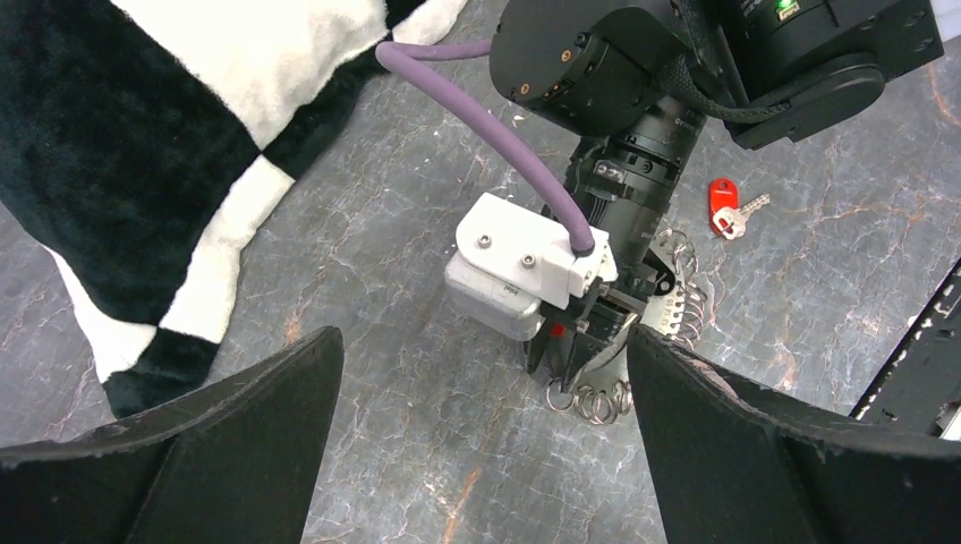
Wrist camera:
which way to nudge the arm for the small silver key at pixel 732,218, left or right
right
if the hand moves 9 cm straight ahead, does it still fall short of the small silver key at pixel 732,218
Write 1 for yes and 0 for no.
1
